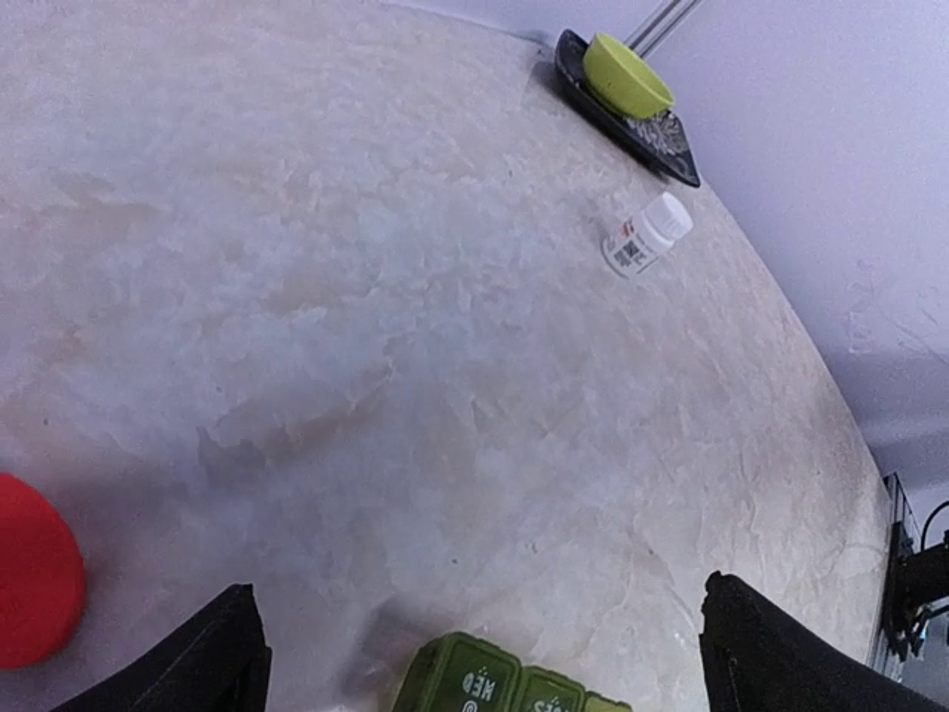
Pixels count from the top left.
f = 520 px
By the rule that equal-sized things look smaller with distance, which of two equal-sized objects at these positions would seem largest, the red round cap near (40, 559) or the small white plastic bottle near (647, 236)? The red round cap
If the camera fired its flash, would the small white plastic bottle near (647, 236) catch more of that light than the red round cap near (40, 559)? No
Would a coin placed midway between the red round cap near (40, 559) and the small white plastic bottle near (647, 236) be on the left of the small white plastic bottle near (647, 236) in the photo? Yes
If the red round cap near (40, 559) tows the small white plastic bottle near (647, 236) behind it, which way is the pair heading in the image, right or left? Left
